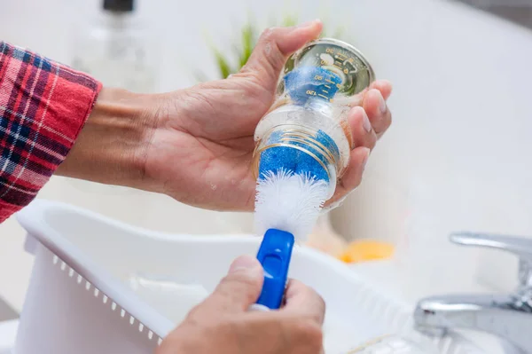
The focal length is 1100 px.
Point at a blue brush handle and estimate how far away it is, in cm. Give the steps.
Pixel: (275, 266)
Opposite edges: (270, 309), (278, 230)
Span in pixels = √((278 − 270)² + (309 − 230)²) = 79 px
Physical span ≈ 5.0 cm
Depth = focal length × physical span / span in pixels = 1100 × 5.0 / 79 = 69.6 cm
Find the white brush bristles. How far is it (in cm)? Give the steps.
Pixel: (289, 203)
Opposite edges: (255, 212), (327, 192)
Span in pixels = √((327 − 255)² + (212 − 192)²) = 75 px
Physical span ≈ 5.0 cm
Depth = focal length × physical span / span in pixels = 1100 × 5.0 / 75 = 73.3 cm
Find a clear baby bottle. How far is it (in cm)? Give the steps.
Pixel: (313, 113)
Opposite edges: (288, 169), (341, 42)
Span in pixels = √((341 − 288)² + (169 − 42)²) = 138 px
Physical span ≈ 9.8 cm
Depth = focal length × physical span / span in pixels = 1100 × 9.8 / 138 = 78.1 cm
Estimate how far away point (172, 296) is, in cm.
89.7
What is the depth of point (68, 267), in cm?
82.7
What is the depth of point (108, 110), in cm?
89.3
